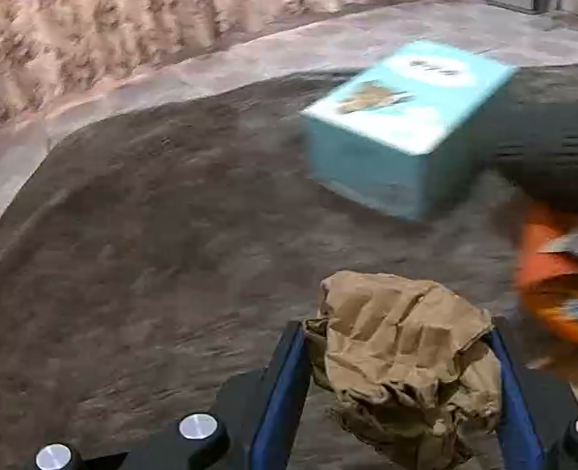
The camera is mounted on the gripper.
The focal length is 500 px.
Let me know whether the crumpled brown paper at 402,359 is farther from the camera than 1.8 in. Yep.
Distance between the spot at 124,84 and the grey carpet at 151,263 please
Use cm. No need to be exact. About 201 cm, straight-line.
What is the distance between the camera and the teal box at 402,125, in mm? 224 mm, roughly.
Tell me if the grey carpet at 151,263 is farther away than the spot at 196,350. Yep.
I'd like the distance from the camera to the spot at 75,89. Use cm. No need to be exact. 195 cm, roughly.
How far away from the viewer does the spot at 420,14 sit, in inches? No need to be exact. I'd say 90 in.
